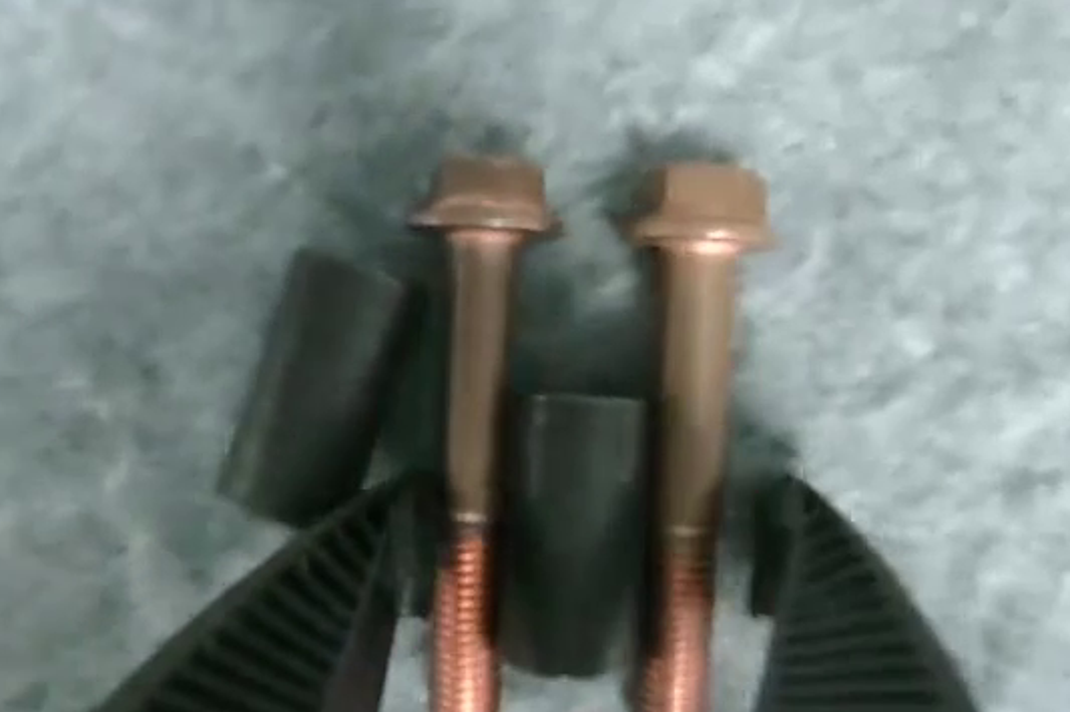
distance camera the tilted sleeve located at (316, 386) 11 centimetres.
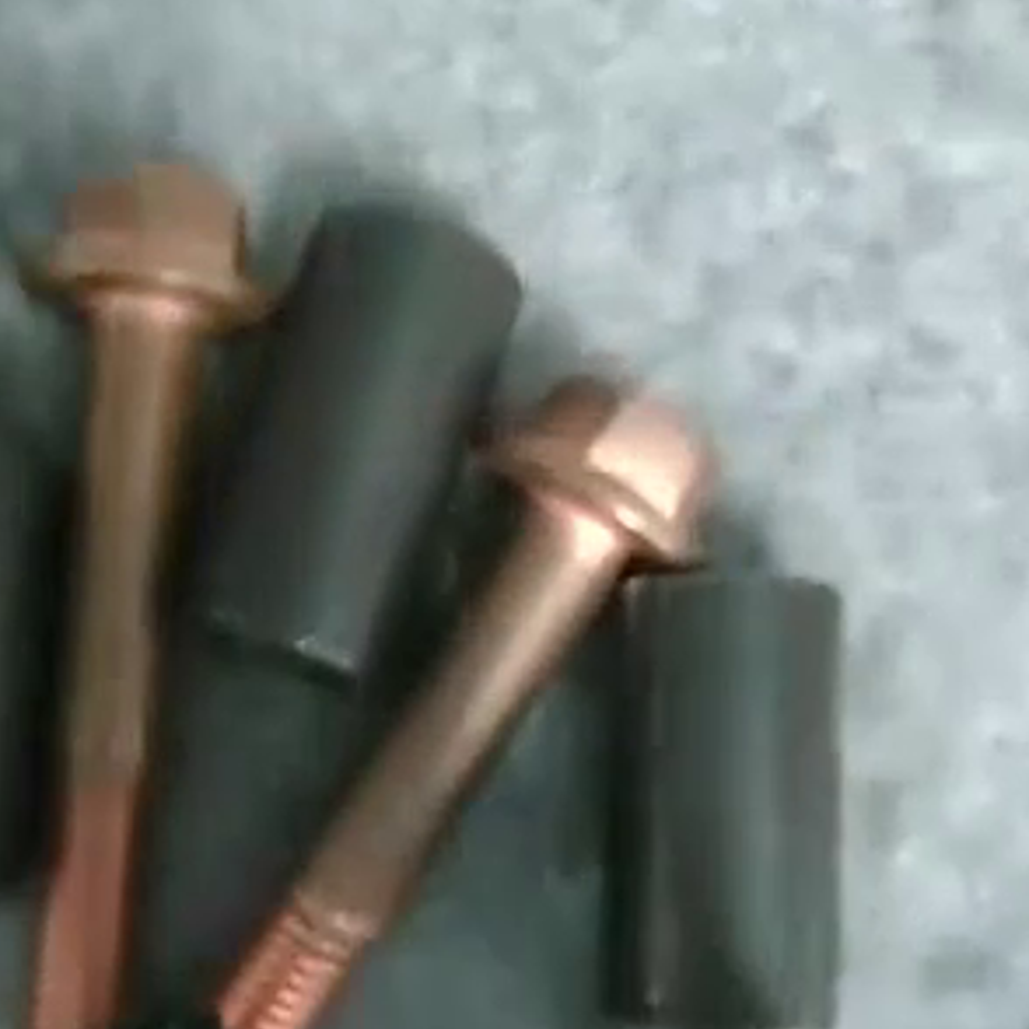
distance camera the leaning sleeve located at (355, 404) 12 centimetres.
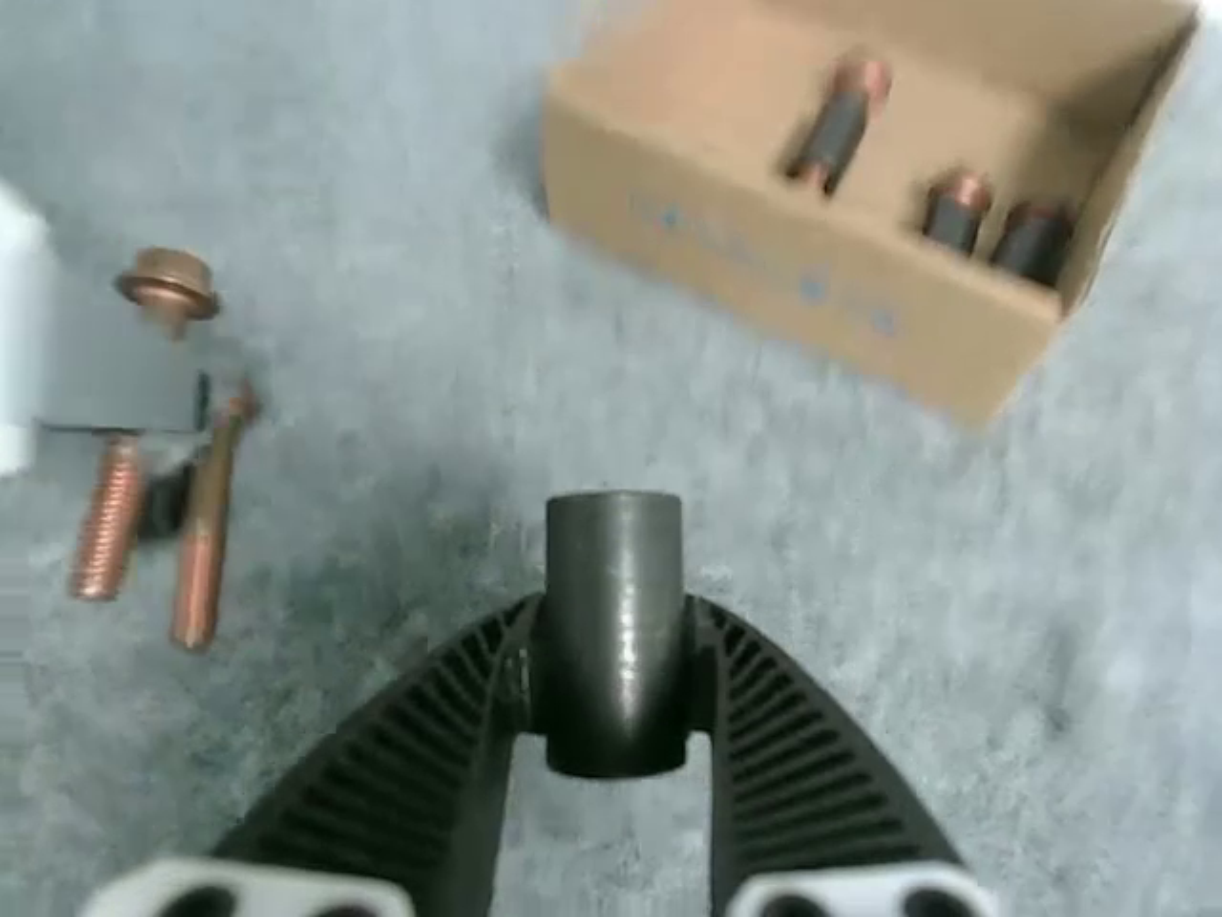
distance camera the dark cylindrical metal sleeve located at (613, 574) 11 centimetres.
